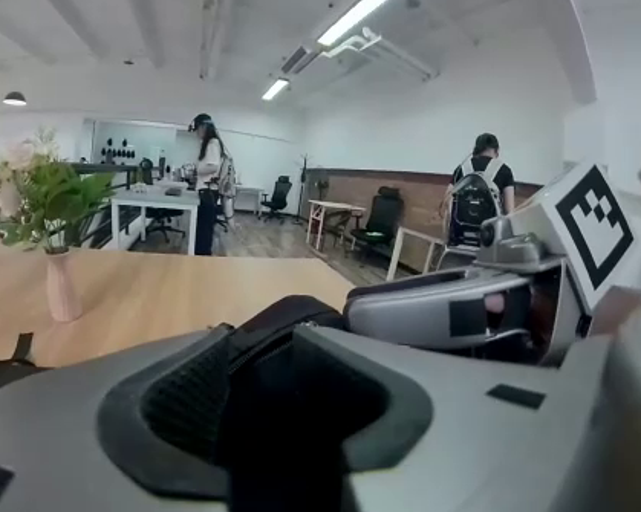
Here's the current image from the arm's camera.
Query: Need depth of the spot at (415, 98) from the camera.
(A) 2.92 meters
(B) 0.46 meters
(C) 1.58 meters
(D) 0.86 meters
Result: A
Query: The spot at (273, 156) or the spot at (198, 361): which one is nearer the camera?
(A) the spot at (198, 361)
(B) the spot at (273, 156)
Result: A
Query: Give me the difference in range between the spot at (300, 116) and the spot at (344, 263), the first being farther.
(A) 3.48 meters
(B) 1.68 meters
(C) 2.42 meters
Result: B
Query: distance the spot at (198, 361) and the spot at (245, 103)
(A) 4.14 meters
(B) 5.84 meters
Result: B
